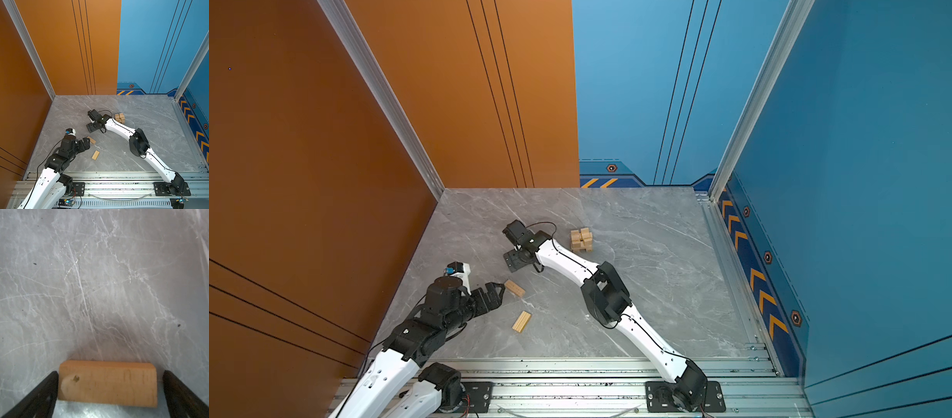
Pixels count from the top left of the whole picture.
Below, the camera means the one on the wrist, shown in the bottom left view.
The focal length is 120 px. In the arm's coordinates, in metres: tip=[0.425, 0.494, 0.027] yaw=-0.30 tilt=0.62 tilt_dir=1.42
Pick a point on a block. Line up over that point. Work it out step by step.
Block: pixel (107, 383)
Spot straight below the gripper: (109, 377)
Error right in the image: about -0.001 m
Error up in the image: about -0.003 m
Image right, in the arm's axes = (cos(yaw), sin(yaw)) = (cos(-0.30), sin(-0.30)) = (0.955, -0.296)
Image up, in the arm's axes = (-sin(yaw), cos(yaw)) = (0.296, 0.955)
Move = error right * image right + error up * image up = -0.001 * (0.955, -0.296) + (-0.003) * (0.296, 0.955) = (-0.002, -0.003) m
New position = tip + move = (0.425, 0.494) + (-0.002, -0.003) = (0.423, 0.491) m
Distance to move = sqrt((-0.002)^2 + (-0.003)^2) = 0.004 m
Lined up to begin with (within 0.02 m)? 0.004 < 0.02, so yes
